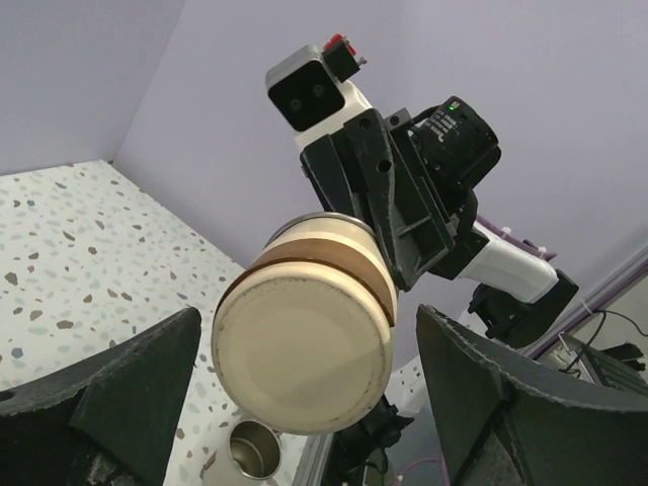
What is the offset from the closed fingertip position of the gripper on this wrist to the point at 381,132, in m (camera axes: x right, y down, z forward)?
(0.038, -0.093, 0.087)

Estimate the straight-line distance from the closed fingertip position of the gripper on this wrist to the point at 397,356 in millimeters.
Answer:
869

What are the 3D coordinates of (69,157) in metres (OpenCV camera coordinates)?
(-0.545, -0.185, 0.815)

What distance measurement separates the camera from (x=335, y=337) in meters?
0.13

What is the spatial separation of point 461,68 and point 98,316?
2.476 feet

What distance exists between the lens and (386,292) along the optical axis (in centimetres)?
14.7

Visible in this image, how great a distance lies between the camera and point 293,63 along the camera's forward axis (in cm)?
25.7

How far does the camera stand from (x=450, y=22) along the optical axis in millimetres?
711

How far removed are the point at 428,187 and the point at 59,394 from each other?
0.23 m

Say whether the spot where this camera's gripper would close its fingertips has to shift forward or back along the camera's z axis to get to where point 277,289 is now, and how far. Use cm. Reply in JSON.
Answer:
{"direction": "back", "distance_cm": 1.9}

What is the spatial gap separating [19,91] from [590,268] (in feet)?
3.54

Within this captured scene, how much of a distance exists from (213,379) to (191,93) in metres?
0.61

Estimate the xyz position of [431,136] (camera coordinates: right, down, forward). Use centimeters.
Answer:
(8.1, -8.8, 31.6)

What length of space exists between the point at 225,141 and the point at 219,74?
0.14m

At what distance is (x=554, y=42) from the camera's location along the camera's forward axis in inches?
26.94

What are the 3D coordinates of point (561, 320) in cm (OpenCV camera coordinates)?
(48.3, 15.5, 81.8)

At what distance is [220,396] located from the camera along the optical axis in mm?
625

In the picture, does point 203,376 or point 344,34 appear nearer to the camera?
point 203,376

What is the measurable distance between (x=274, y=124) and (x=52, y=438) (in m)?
0.84

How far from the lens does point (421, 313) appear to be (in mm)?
140

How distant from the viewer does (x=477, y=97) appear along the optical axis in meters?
0.74

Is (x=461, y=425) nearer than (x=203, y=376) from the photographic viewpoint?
Yes

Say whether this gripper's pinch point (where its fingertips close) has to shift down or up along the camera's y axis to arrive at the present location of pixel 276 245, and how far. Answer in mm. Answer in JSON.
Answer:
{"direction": "up", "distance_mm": 25}

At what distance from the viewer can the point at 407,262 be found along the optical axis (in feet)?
0.67

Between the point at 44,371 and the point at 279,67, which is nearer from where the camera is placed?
the point at 279,67

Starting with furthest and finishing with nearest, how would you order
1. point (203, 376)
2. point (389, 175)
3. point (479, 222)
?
point (203, 376), point (479, 222), point (389, 175)

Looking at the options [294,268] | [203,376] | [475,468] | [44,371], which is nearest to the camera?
[475,468]
